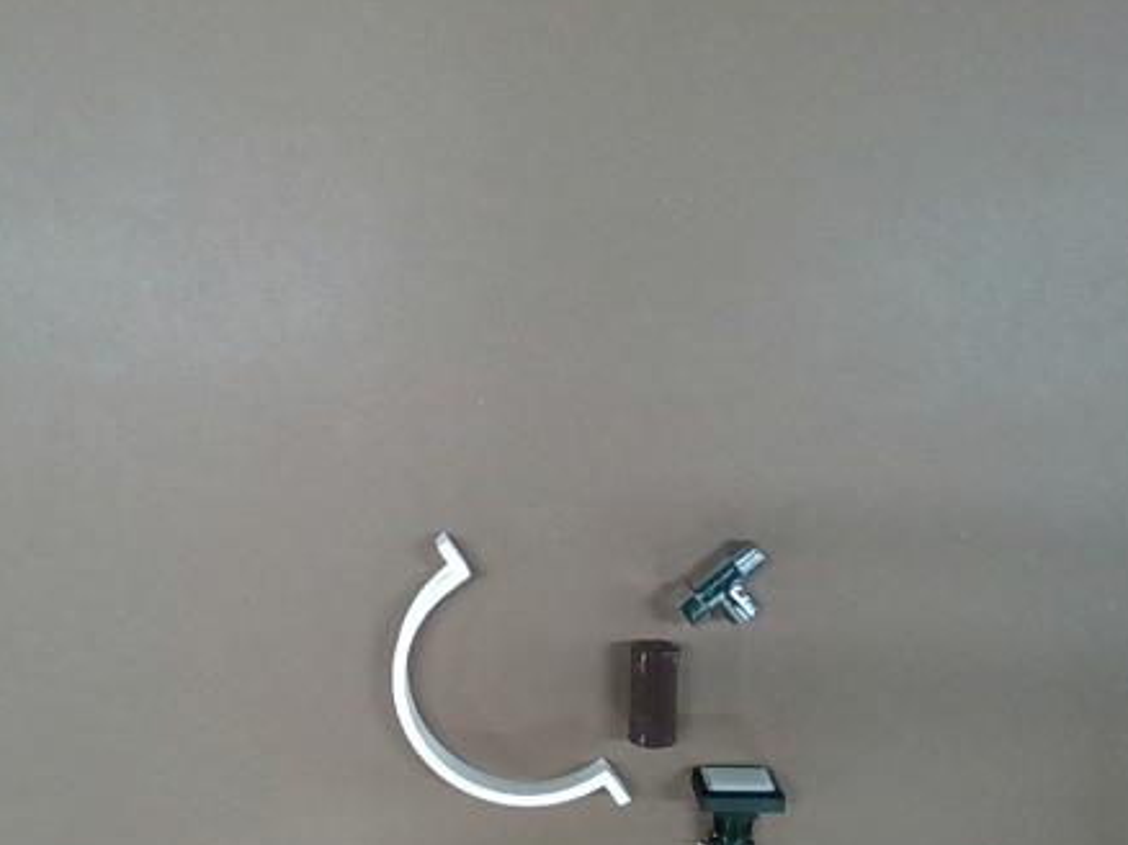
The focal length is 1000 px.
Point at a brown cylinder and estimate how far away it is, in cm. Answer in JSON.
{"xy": [658, 658], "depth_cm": 59.6}
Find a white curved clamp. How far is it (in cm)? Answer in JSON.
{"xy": [598, 774], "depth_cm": 61.2}
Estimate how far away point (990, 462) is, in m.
0.589
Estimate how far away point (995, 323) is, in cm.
57.5
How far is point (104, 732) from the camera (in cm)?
64.1
